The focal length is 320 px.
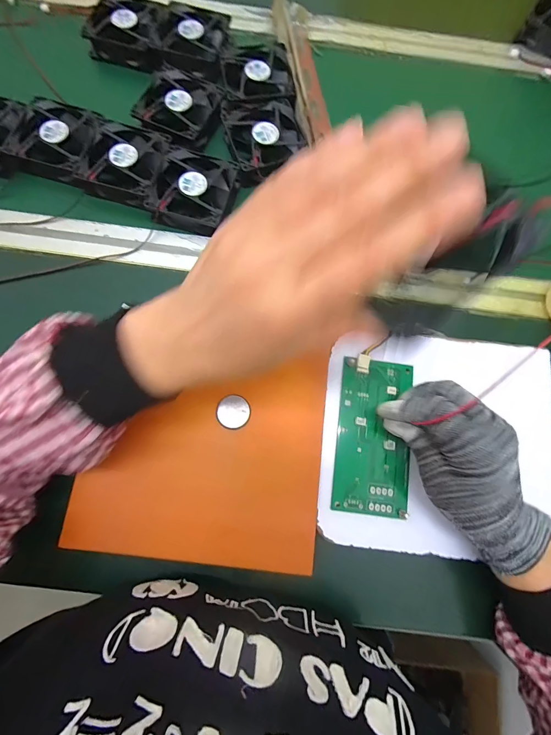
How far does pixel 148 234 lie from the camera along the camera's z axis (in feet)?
1.107

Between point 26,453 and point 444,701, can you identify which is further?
point 444,701

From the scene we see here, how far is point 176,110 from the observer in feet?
1.167

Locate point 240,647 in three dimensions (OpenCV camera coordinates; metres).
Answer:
(-0.021, 0.170, 0.197)

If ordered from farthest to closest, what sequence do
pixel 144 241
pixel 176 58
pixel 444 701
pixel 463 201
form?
pixel 444 701 > pixel 176 58 > pixel 144 241 > pixel 463 201

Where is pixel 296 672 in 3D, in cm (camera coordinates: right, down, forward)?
(1.2, 17.8, 18.9)

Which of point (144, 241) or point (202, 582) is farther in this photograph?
point (144, 241)

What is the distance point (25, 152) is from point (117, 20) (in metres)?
0.198

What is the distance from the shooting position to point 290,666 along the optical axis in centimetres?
19.1

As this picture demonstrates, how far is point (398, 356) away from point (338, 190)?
0.694ft

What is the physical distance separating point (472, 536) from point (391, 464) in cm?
7.4

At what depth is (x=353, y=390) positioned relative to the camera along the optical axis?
11.72 inches

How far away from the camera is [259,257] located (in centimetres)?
13.7

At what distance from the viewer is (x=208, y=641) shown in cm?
19.4

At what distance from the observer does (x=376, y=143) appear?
0.135 metres

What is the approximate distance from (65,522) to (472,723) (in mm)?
967

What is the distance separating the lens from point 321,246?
130 millimetres

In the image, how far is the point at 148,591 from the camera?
0.745ft

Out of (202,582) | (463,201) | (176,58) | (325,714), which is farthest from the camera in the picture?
(176,58)

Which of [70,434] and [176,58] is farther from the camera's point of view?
[176,58]

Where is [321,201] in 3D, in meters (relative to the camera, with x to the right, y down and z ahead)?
(0.019, -0.067, 0.131)

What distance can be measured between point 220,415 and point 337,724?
202 millimetres

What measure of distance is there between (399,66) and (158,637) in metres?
0.648
